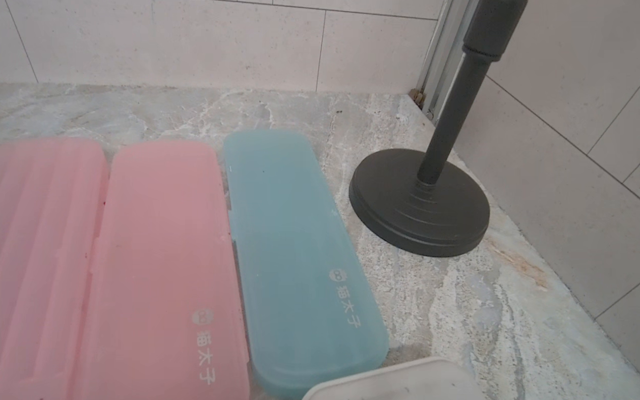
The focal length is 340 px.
Pixel x=168, y=1 appears at a camera distance of 36.8 centimeters.
Pixel x=179, y=344 sits 16.4 centimeters from the camera.
Pixel x=290, y=78 appears at a camera distance of 44.3 centimeters.
Of the pair pixel x=306, y=332 and pixel x=267, y=28, the one farther out is pixel x=267, y=28.
Measured point to point, pixel x=465, y=74 and pixel x=290, y=78 are 25.2 centimeters apart.
The range from the camera to pixel x=465, y=74 is 23.9 centimeters.
